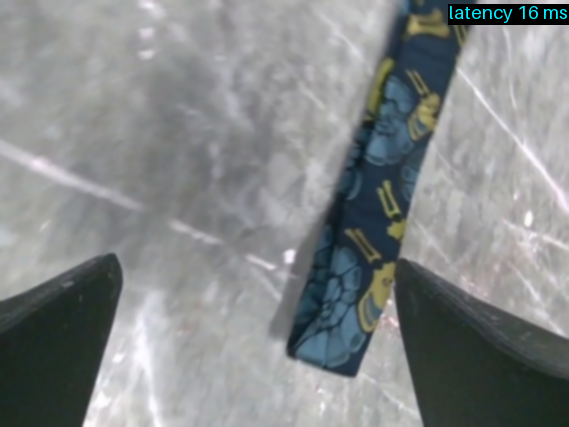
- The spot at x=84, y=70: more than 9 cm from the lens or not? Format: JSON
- {"answer": true}
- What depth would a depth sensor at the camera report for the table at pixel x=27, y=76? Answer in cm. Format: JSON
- {"answer_cm": 21.8}
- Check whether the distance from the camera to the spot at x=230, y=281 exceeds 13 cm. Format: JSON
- {"answer": true}
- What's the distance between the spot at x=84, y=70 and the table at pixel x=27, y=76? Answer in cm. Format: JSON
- {"answer_cm": 2.6}
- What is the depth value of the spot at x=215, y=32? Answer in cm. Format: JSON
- {"answer_cm": 23.7}
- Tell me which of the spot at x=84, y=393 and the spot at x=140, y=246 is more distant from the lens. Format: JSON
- {"answer": "spot at x=140, y=246"}
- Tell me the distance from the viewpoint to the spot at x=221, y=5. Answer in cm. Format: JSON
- {"answer_cm": 23.7}
